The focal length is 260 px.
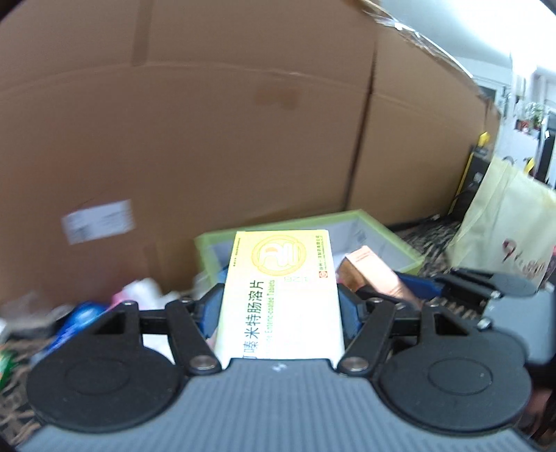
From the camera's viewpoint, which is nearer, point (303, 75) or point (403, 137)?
point (303, 75)

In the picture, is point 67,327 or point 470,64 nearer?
point 67,327

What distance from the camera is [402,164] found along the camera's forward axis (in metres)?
0.494

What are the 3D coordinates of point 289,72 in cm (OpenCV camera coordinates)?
(1.4, -19.3, 29.1)

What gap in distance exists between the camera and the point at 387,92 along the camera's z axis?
1.248 feet

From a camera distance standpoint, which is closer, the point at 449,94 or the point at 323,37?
the point at 323,37

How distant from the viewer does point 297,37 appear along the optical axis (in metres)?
0.268

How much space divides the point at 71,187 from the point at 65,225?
0.051 m

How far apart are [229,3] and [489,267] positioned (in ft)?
1.975

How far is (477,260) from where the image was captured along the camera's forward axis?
409mm

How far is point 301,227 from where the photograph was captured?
1.408 ft

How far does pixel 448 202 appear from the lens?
0.726 meters

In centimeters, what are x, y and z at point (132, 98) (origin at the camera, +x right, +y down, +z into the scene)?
(-15.4, -13.4, 22.1)

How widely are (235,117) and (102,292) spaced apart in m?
0.307

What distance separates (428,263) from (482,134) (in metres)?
0.549

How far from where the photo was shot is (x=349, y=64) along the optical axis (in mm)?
321

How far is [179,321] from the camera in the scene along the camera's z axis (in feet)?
0.267
